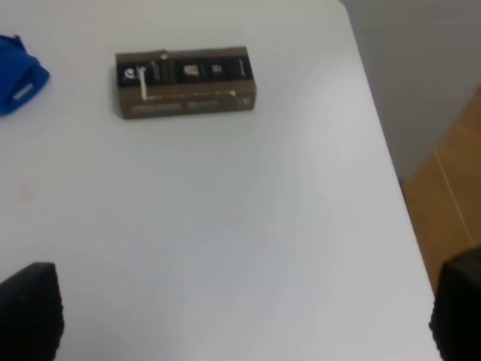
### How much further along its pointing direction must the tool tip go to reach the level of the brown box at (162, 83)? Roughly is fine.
Approximately 15 inches

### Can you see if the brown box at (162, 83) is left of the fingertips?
Yes

